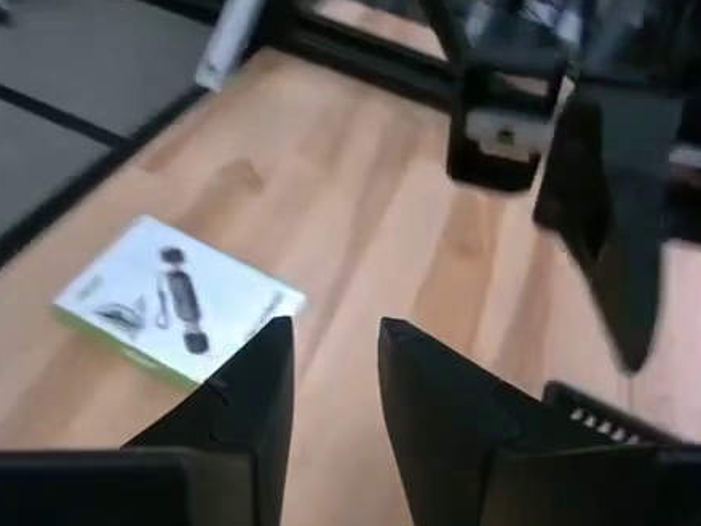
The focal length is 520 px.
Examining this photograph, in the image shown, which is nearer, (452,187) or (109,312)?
(109,312)

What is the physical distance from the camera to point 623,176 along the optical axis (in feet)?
0.502

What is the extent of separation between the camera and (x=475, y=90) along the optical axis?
0.620 ft

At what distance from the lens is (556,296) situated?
0.384 meters

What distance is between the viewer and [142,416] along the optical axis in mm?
253

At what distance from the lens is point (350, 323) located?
323mm

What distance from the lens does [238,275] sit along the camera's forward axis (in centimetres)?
30.6

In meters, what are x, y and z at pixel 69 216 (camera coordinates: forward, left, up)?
(0.323, 0.184, 0.030)

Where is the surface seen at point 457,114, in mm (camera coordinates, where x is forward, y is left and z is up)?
(195, -39, 55)

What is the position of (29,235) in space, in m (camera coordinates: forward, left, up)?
(0.304, 0.200, 0.017)

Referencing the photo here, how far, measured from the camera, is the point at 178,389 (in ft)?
0.872

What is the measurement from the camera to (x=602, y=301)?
14.9 centimetres

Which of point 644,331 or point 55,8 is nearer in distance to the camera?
point 644,331

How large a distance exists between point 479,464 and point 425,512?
23 mm

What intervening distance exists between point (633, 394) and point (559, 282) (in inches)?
3.52

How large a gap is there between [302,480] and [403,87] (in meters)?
0.390

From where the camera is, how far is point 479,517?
2.56 inches

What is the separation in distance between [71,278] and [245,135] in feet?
0.631

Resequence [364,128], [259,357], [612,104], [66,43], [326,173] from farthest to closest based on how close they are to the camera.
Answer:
[66,43] → [364,128] → [326,173] → [612,104] → [259,357]

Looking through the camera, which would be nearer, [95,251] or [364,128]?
[95,251]

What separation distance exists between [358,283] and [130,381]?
0.154 metres

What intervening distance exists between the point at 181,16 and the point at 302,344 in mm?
439

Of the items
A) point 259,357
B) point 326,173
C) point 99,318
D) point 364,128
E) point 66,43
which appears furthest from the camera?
point 66,43
